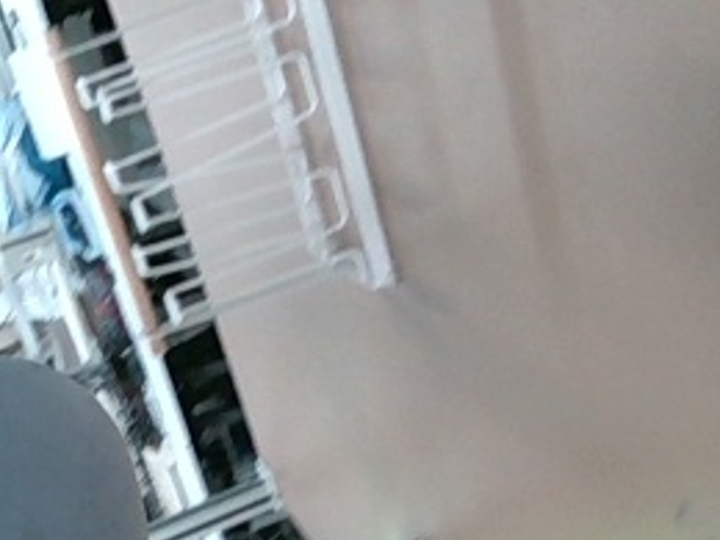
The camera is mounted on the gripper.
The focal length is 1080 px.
[INFO] nearest pick (the surface at (378, 84), the surface at (81, 461)): surface at (81, 461)
[INFO] the surface at (649, 217) → the surface at (474, 519) length (millimeters): 400
[INFO] relative depth the surface at (203, 23) wrt the surface at (649, 217) (millimeters): 526
[INFO] range to the surface at (524, 494) (millimeters): 708
